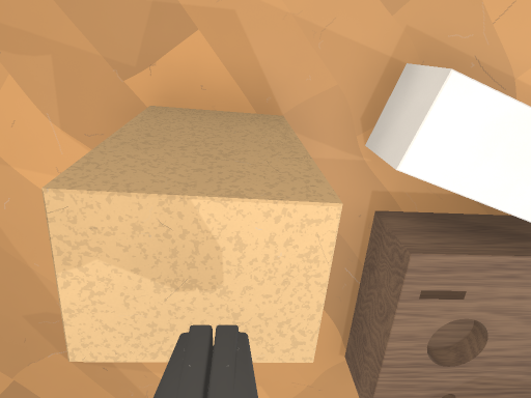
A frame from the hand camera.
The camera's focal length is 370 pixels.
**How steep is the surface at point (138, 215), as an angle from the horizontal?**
roughly 0°

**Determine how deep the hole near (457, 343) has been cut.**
roughly 1.6 cm

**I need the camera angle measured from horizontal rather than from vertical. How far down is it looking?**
roughly 66°

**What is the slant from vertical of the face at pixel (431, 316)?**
roughly 90°

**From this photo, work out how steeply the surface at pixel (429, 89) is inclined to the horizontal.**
roughly 90°

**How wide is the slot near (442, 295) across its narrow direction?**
roughly 0.7 cm

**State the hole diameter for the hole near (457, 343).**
roughly 4.4 cm

